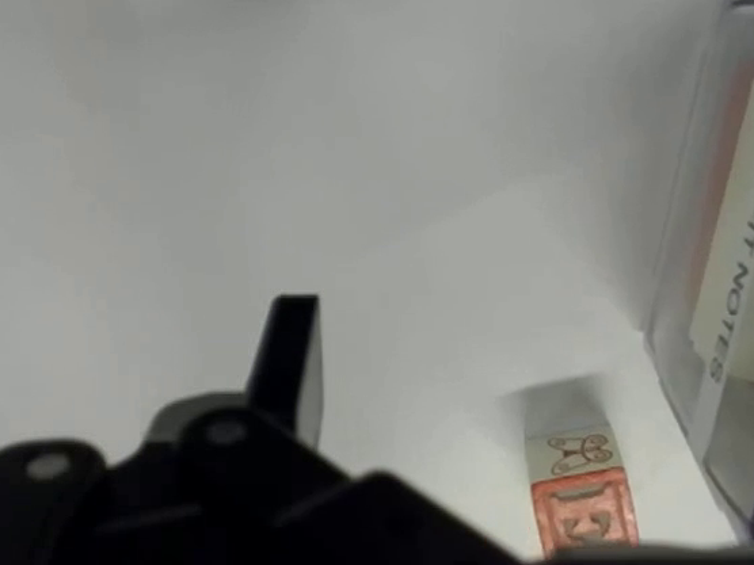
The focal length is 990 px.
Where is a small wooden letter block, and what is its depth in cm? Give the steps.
Location: (583, 503)
Opposite edges: (533, 499), (626, 483)
Size in pixels = sqrt((626 - 533)^2 + (499 - 483)^2) = 94 px
True size ≈ 2.9 cm
Distance from the camera = focal length * true size / size in pixels = 990 * 2.9 / 94 = 30.5 cm
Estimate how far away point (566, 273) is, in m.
0.322
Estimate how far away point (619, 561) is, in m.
0.097
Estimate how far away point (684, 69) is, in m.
0.305
